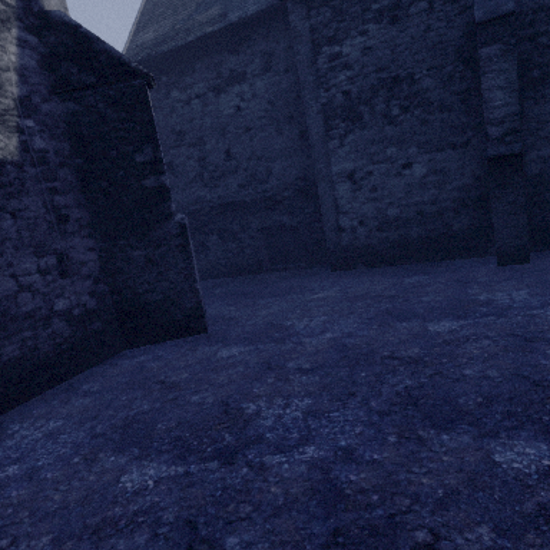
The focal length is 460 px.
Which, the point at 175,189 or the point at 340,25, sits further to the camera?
the point at 175,189

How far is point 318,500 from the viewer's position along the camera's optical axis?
353cm

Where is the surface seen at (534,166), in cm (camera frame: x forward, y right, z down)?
(1015, 552, -229)

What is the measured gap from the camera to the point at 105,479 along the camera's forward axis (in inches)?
171

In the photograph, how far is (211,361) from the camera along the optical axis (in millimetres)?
7204

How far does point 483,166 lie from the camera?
10.6 metres

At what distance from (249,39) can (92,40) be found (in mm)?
6125

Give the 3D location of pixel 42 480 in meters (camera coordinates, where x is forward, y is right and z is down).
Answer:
(4.52, -2.40, 2.11)

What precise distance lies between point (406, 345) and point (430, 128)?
6476mm

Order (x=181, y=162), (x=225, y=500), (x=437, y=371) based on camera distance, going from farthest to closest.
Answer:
(x=181, y=162)
(x=437, y=371)
(x=225, y=500)

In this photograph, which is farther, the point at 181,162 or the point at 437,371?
the point at 181,162

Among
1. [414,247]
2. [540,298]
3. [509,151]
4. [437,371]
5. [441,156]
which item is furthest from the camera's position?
[414,247]

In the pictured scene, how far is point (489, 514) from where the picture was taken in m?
3.11

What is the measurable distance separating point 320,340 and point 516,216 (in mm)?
5166

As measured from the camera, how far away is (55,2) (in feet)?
26.6

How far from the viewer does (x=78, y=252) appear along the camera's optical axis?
801cm

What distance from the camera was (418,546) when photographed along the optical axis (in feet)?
9.65

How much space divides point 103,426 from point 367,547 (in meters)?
3.75

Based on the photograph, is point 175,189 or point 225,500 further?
point 175,189

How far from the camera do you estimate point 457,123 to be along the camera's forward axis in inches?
417

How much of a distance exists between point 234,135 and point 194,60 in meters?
2.51

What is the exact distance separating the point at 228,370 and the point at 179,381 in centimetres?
73

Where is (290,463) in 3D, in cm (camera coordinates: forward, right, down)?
(409, 13, 171)
